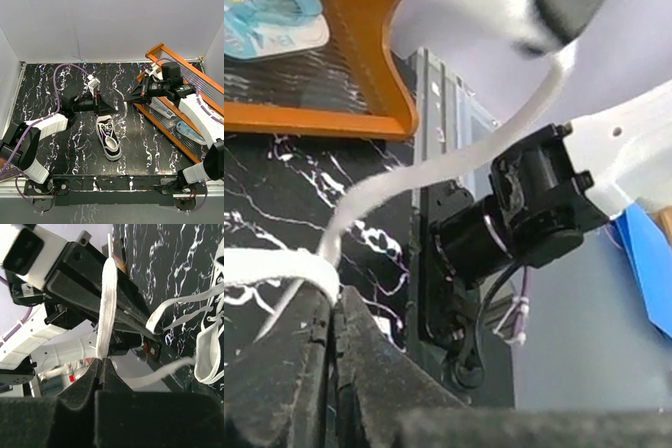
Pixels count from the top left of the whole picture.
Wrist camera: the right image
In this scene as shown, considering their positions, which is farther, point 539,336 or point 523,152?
point 539,336

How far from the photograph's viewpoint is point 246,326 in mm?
369

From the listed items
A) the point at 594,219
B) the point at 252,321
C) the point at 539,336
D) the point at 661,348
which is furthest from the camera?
the point at 661,348

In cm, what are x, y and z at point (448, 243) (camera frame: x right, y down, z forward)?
(-0.2, 1.6, 55.0)

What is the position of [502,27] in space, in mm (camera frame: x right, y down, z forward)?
(9, -36, 119)

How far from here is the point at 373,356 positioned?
0.10 meters

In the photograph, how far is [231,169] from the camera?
42.1cm

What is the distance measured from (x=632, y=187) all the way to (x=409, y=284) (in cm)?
18.2

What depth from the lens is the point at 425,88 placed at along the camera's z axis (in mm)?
717

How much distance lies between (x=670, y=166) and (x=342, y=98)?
10.11 inches

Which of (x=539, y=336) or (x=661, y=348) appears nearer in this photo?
(x=539, y=336)

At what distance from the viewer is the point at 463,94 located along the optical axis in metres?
0.78

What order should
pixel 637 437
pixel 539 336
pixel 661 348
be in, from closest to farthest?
pixel 637 437
pixel 539 336
pixel 661 348

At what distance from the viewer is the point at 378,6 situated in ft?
1.90

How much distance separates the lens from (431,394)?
8.4 centimetres

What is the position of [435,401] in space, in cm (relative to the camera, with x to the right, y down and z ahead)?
(-0.2, 2.2, 8.0)

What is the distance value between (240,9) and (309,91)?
0.08m

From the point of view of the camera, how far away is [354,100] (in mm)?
546

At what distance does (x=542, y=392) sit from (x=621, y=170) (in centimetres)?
23.2

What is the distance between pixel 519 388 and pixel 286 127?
0.987ft

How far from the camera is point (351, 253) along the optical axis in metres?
0.48

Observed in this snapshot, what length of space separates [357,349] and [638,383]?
2.409ft

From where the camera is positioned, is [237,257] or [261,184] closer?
[237,257]
